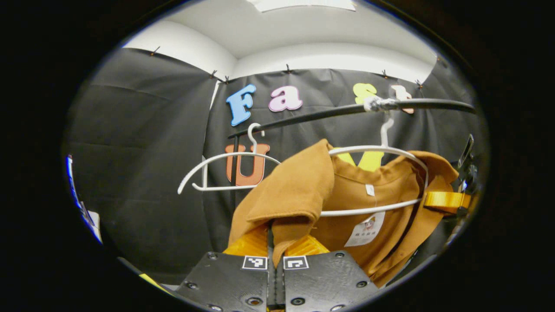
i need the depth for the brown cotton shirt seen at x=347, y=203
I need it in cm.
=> 15.8
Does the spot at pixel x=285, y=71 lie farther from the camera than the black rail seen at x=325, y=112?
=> yes
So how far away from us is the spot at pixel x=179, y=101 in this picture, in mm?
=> 651
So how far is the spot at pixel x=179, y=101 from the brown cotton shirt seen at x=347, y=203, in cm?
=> 99.8
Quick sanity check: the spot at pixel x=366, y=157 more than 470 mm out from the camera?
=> yes
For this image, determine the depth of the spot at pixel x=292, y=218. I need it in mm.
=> 105
